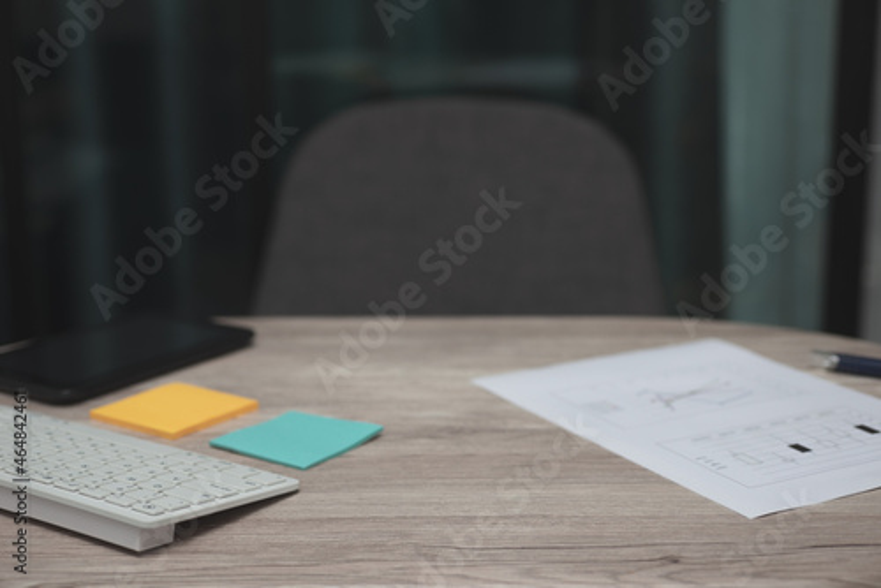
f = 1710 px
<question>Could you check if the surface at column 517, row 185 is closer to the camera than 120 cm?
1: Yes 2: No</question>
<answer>2: No</answer>
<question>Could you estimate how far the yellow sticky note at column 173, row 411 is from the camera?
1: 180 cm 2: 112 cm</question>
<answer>2: 112 cm</answer>
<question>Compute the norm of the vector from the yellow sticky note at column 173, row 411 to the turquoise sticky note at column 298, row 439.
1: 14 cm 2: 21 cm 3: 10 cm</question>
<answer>3: 10 cm</answer>
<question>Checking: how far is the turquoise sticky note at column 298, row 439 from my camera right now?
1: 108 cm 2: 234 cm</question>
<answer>1: 108 cm</answer>
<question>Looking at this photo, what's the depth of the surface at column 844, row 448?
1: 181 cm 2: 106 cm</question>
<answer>2: 106 cm</answer>
